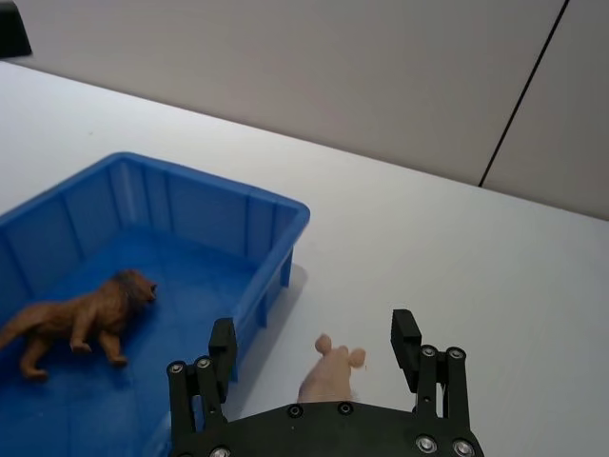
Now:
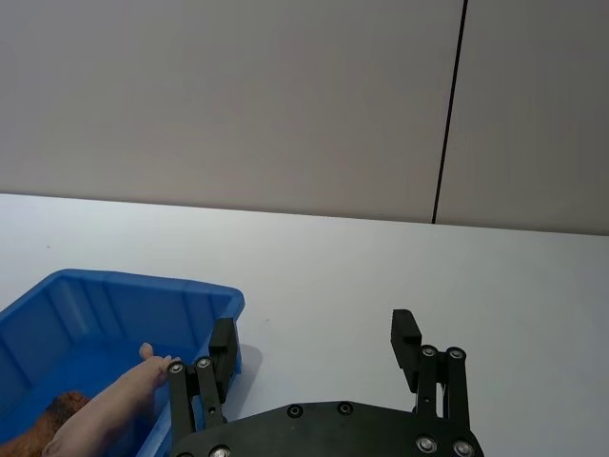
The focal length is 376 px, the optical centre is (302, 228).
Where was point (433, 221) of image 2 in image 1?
[480, 183]
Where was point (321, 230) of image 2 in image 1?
[367, 171]
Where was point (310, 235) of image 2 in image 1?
[357, 173]
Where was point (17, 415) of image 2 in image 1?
[72, 282]
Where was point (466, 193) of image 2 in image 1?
[522, 163]
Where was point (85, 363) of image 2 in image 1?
[133, 248]
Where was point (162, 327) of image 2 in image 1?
[215, 228]
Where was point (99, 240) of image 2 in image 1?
[142, 135]
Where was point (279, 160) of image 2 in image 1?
[339, 90]
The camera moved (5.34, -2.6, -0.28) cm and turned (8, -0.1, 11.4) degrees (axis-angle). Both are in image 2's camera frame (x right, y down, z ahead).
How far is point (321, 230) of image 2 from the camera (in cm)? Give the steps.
Same point in image 1: (367, 171)
Lens distortion: small
Corrected for the turn = (367, 171) rotated by (-8, 0.1, -11.4) degrees = (360, 212)
Disparity in x = 360 - 321 = 39 px
Pixels from centre = 360 - 302 = 58 px
Depth = (focal length * move right - pixels from centre * move ahead) / disparity = (376 * 5.34 - 58 * (-0.28)) / 39 = (2007.84 - (-16.24)) / 39 = 2024.08 / 39 = 51.9 cm
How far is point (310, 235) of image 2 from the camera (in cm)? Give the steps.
Same point in image 1: (357, 173)
Lens distortion: small
Corrected for the turn = (357, 173) rotated by (-8, 0.1, -11.4) degrees = (350, 216)
Disparity in x = 350 - 310 = 40 px
Pixels from centre = 350 - 302 = 48 px
Depth = (focal length * move right - pixels from centre * move ahead) / disparity = (376 * 5.34 - 48 * (-0.28)) / 40 = (2007.84 - (-13.44)) / 40 = 2021.28 / 40 = 50.5 cm
